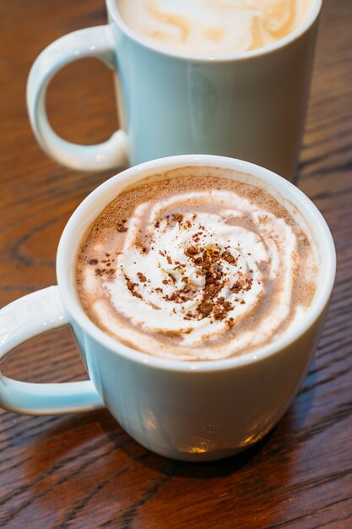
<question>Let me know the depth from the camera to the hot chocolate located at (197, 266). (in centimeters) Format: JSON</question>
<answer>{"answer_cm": 39.8}</answer>
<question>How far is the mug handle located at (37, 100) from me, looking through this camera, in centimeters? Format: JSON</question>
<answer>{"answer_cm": 49.0}</answer>
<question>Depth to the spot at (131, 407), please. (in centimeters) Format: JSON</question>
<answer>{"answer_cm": 38.8}</answer>
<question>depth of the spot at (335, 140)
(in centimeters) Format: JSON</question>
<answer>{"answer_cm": 53.8}</answer>
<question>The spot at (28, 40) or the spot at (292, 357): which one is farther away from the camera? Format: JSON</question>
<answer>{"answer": "spot at (28, 40)"}</answer>
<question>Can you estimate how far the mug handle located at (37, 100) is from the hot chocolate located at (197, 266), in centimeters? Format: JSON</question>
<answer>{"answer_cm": 13.5}</answer>
